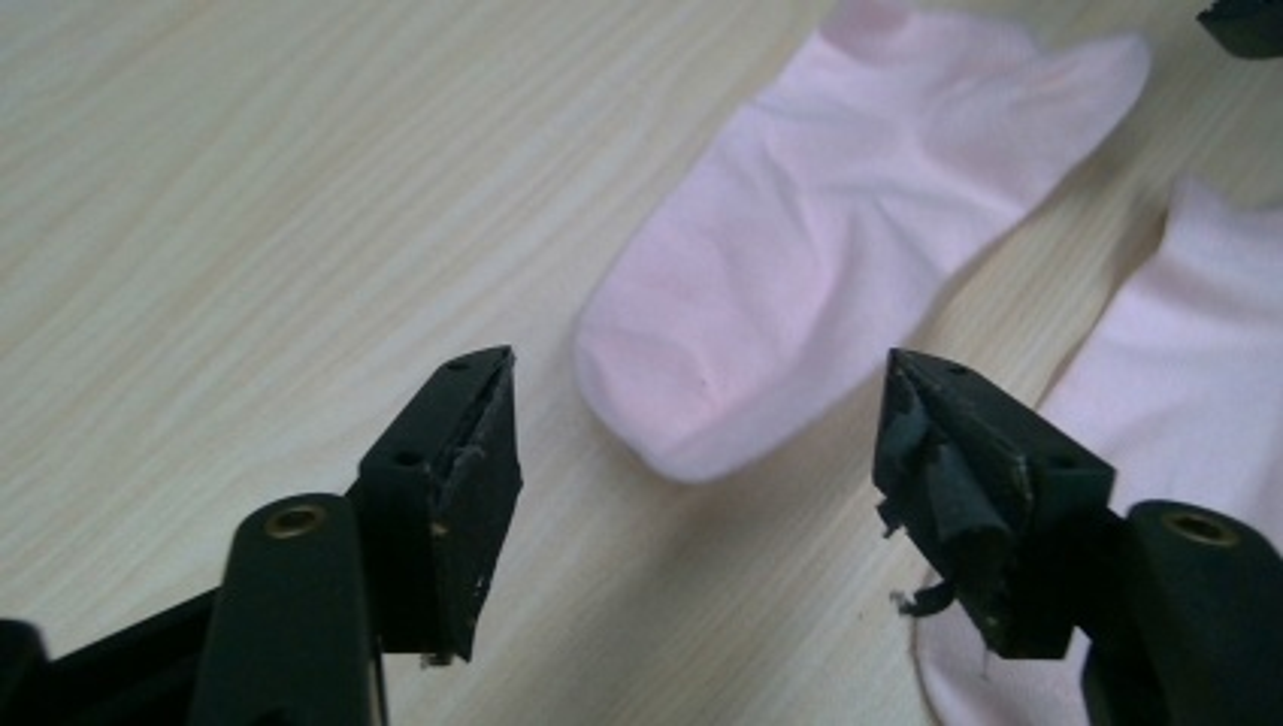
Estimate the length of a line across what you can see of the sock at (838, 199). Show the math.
Actual size ≈ 7.6 cm
Endpoints: (743, 106), (933, 292)
Apparent size = √((933 - 743)² + (292 - 106)²) = 266 px
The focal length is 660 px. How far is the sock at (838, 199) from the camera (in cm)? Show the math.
Distance from the camera = focal length × actual size / apparent size = 660 × 7.6 / 266 = 18.9 cm
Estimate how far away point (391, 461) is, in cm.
7.1
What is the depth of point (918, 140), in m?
0.194
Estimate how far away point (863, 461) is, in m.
0.160
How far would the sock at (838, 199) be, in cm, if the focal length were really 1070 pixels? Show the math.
Distance from the camera = focal length × actual size / apparent size = 1070 × 7.6 / 266 = 30.6 cm
